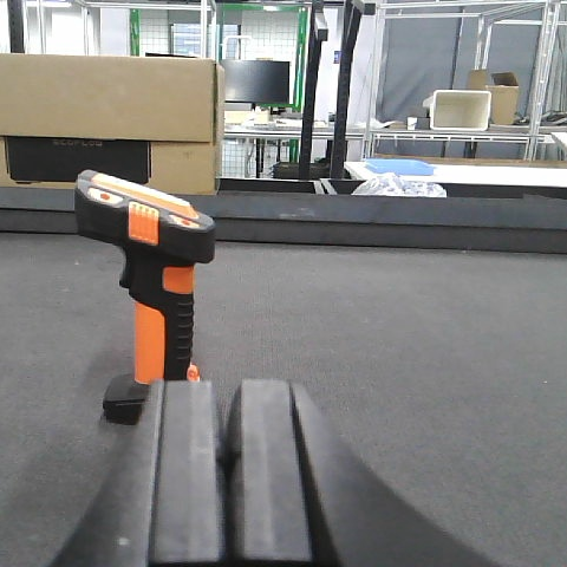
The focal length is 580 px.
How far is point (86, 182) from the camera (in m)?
0.394
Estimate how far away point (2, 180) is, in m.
1.016
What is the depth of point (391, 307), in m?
0.696
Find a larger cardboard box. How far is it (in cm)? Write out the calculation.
Location: (30, 121)
Edge pixels: (73, 182), (77, 56)
Size in pixels = √((77 − 73)² + (182 − 56)²) = 126 px
Real size ≈ 20.5 cm
Distance = focal length × real size ÷ size in pixels = 580 × 20.5 ÷ 126 = 94.4 cm
